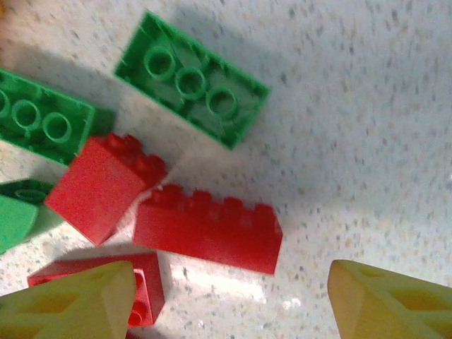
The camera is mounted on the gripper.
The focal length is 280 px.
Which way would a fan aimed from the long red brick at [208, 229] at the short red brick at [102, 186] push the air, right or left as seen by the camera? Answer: left
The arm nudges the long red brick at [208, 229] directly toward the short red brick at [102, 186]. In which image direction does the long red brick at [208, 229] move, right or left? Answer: left
